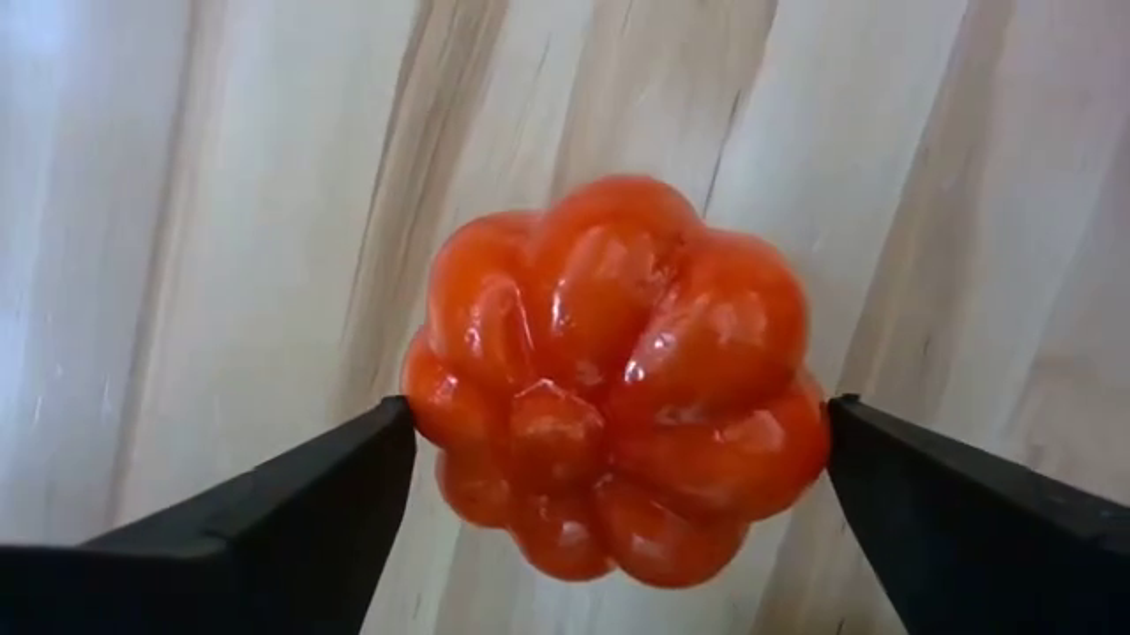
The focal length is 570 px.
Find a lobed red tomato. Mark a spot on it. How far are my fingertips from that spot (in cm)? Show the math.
Where the fingertips would meet: at (623, 423), depth ≈ 11.0 cm
Lobed red tomato: at (613, 394), depth ≈ 9.1 cm
Ahead = object depth - fingertip depth = 9.1 - 11.0 = -1.9 cm
Right of the fingertips ≈ -0.3 cm
Down from the fingertips ≈ -0.8 cm
Distance = sqrt(ahead^2 + right^2 + down^2) = sqrt((-1.9)^2 + (-0.3)^2 + (-0.8)^2) = 2.1 cm
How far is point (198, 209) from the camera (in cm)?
15.1
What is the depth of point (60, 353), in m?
0.158
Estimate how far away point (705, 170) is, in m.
0.144
